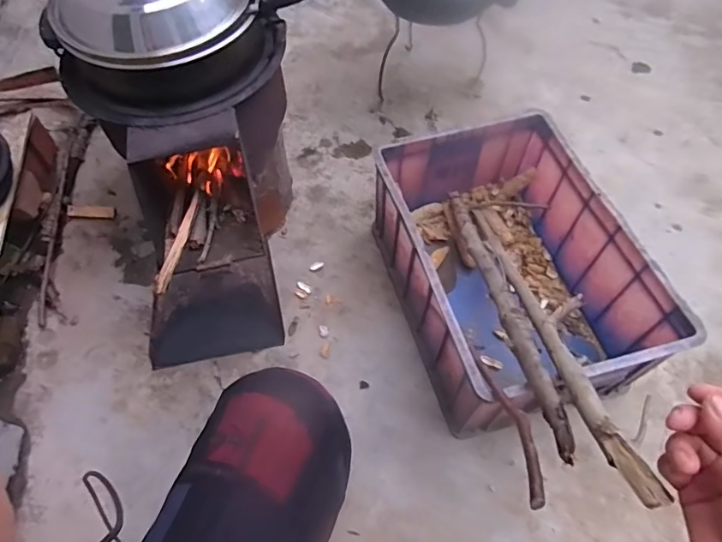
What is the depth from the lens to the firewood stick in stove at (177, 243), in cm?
77.5
